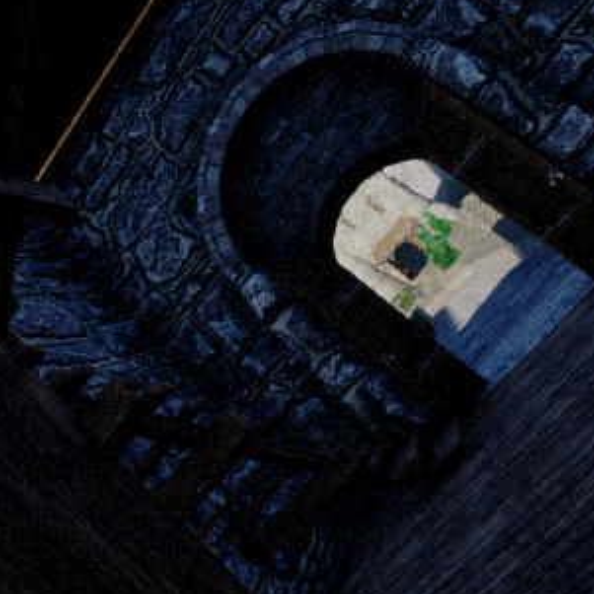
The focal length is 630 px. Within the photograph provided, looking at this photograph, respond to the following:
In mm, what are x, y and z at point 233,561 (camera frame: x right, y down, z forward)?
(-548, 2202, 5155)

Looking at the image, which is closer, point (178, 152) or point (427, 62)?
point (427, 62)

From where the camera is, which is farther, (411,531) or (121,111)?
(121,111)

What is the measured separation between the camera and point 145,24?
7737 millimetres

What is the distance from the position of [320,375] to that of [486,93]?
133 inches

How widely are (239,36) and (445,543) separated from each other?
5.99 metres

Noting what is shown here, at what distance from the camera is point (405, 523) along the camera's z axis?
5.73 meters

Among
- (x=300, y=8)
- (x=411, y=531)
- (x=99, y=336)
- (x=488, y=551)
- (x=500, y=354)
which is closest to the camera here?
(x=488, y=551)

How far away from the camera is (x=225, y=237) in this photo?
7644 millimetres

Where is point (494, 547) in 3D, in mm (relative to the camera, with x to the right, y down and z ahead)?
(1059, 1406, 3735)

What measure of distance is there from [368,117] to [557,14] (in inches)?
80.2

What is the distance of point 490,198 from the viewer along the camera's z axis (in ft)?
24.6

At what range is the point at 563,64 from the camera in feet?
23.2

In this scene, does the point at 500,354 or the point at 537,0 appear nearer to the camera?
the point at 537,0

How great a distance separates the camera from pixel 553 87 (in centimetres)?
708

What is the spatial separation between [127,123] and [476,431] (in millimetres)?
5457

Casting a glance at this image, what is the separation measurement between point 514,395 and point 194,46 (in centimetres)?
536

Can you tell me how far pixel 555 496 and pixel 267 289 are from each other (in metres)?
4.34

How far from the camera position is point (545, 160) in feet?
22.4

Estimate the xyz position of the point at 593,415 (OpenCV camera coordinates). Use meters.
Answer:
(1.71, 0.72, 4.15)

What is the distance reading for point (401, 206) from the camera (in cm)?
6851

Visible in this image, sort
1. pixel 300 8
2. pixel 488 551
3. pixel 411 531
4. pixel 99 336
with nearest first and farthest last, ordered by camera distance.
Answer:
pixel 488 551 → pixel 411 531 → pixel 99 336 → pixel 300 8

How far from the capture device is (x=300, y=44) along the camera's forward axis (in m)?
7.43
